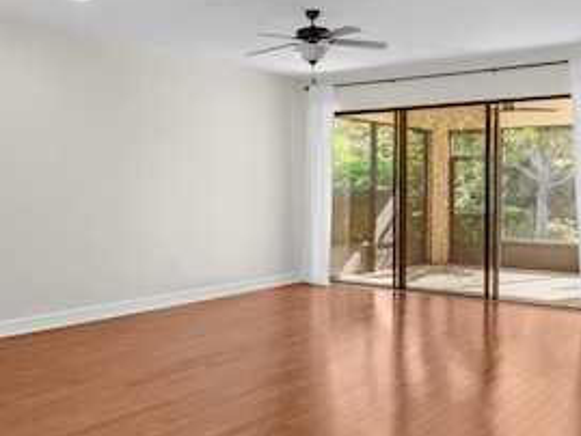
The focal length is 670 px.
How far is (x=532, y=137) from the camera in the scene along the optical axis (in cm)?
799

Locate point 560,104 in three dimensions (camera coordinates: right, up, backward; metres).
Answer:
(2.92, 1.26, -7.84)

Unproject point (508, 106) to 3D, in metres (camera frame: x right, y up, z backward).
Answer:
(2.45, 1.28, -8.06)

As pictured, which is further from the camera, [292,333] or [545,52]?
[545,52]

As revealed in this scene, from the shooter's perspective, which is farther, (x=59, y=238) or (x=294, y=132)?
(x=294, y=132)

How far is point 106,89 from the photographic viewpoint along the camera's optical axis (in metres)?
6.61

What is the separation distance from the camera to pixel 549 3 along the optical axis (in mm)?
5662

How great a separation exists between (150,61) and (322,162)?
293 cm

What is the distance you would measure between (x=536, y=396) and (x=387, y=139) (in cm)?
498

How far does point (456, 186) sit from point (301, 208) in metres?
2.10

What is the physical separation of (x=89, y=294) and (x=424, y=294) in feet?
13.8

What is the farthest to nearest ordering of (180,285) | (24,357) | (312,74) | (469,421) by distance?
(312,74) > (180,285) > (24,357) > (469,421)

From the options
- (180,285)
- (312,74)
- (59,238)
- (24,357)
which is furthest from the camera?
(312,74)

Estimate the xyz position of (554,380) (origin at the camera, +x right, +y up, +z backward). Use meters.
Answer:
(1.76, -1.11, -4.87)

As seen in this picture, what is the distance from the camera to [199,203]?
25.8 ft

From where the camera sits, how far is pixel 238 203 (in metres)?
8.50

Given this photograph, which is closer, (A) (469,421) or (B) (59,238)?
(A) (469,421)

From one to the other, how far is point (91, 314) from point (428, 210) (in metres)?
4.46

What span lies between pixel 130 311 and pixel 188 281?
0.97 m

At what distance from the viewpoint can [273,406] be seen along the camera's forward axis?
13.5 ft

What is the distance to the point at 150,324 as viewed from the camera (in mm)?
6424

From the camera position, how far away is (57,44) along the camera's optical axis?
20.0 feet

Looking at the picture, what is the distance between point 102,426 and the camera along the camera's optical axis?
3.68 metres
